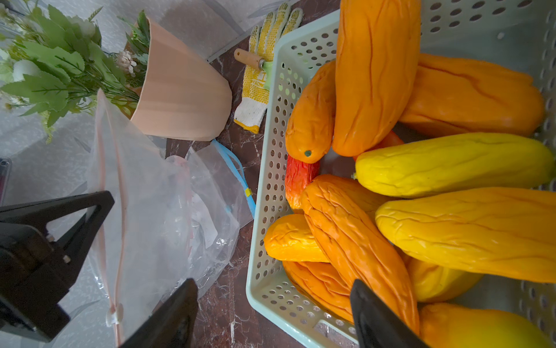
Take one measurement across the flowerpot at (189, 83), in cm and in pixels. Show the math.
Physical size ≈ 17.6 cm
Opposite edges: (145, 76), (231, 91)
Size in pixels = √((231 − 145)² + (91 − 76)²) = 87 px
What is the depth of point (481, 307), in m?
0.178
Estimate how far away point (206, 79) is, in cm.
39.4
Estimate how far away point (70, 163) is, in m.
0.543
